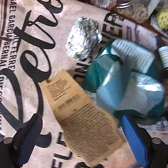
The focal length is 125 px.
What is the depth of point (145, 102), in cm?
11.6
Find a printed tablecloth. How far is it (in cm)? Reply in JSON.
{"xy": [0, 54], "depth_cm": 16.8}
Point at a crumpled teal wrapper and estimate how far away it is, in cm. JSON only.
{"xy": [122, 82], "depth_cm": 12.0}
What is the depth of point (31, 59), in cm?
17.3
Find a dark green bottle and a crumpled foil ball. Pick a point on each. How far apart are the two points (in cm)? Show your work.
Dark green bottle: at (167, 56), depth ≈ 17.4 cm
Crumpled foil ball: at (82, 39), depth ≈ 14.3 cm
Gap across the image ≈ 14.7 cm
Depth gap = 17.4 − 14.3 = 3.1 cm
Distance = √(gap across the image² + depth gap²) = √(14.7² + 3.1²) = 15.0 cm
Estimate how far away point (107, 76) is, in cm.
11.9
